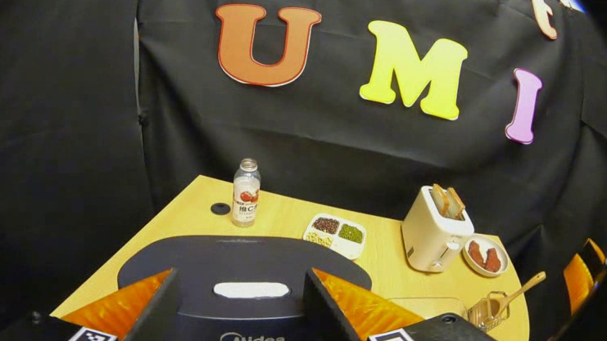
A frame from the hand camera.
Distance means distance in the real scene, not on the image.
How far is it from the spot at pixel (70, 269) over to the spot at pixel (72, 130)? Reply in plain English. Around 57.8 cm.
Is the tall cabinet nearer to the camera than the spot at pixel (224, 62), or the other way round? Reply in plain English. I can't see the tall cabinet here.
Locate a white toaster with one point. (434, 231)
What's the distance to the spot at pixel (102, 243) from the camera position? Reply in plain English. Approximately 72.1 cm.
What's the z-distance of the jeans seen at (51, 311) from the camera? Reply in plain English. I can't see the jeans here.
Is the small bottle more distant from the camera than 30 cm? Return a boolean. true
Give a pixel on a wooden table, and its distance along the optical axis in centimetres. (189, 198), 65.3 cm
